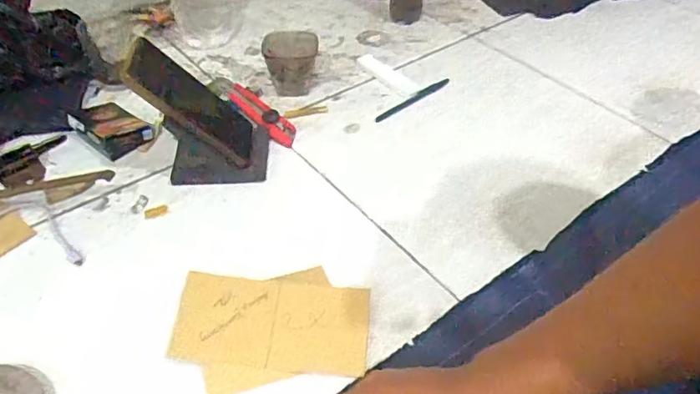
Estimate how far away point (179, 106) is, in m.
0.594
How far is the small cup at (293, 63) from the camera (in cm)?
75.0
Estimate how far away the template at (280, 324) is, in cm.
48.7
